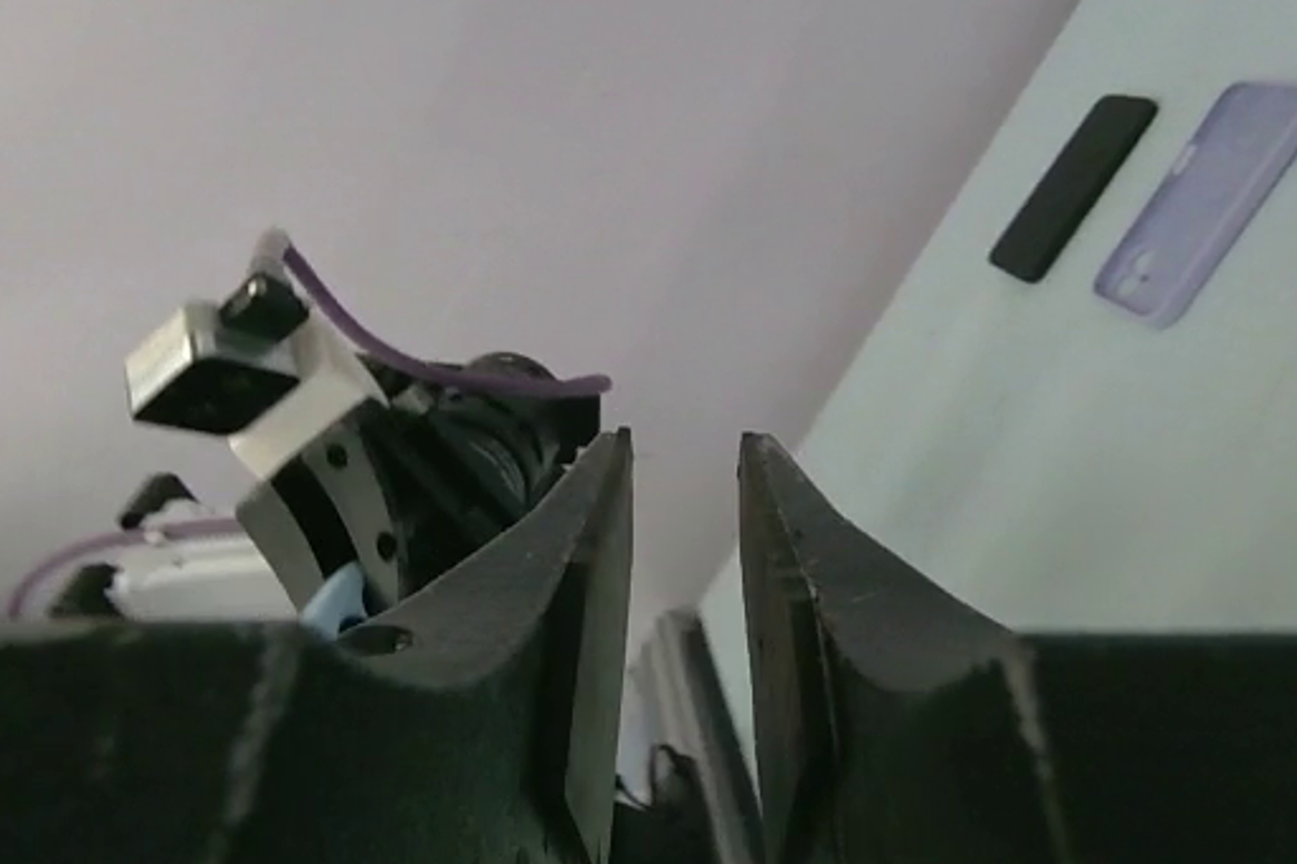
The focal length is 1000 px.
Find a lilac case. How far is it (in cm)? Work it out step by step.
Pixel: (1252, 133)
Edges: (1127, 308), (1288, 84)
Size in pixels = √((1288 - 1127)² + (308 - 84)²) = 276 px
Physical size ≈ 14.8 cm
Depth = focal length · physical size / size in pixels = 1000 · 14.8 / 276 = 53.6 cm
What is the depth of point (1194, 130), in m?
0.604
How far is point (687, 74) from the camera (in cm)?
85.5
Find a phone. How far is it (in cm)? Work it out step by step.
Pixel: (1113, 127)
Edges: (1011, 273), (1133, 96)
Size in pixels = √((1133 - 1011)² + (273 - 96)²) = 215 px
Physical size ≈ 14.5 cm
Depth = focal length · physical size / size in pixels = 1000 · 14.5 / 215 = 67.4 cm
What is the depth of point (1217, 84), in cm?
60.8
